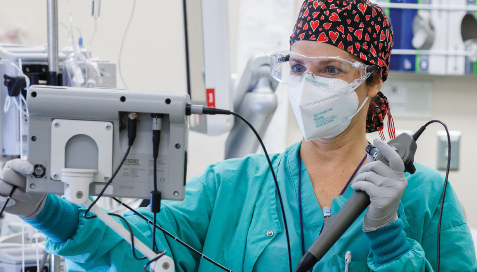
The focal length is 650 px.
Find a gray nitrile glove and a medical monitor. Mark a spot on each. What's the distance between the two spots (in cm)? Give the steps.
Gray nitrile glove: pixel (381, 186), depth ≈ 100.3 cm
Medical monitor: pixel (105, 141), depth ≈ 92.8 cm
Gap across the image ≈ 41.5 cm
Depth gap = 100.3 - 92.8 = 7.5 cm
Straight-line distance = sqrt(gap across the image^2 + depth gap^2) = sqrt(41.5^2 + 7.5^2) = 42.2 cm
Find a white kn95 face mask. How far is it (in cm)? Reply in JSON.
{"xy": [323, 105], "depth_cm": 115.5}
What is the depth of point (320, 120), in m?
1.160
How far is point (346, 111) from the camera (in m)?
1.170
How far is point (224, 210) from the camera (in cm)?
119.6
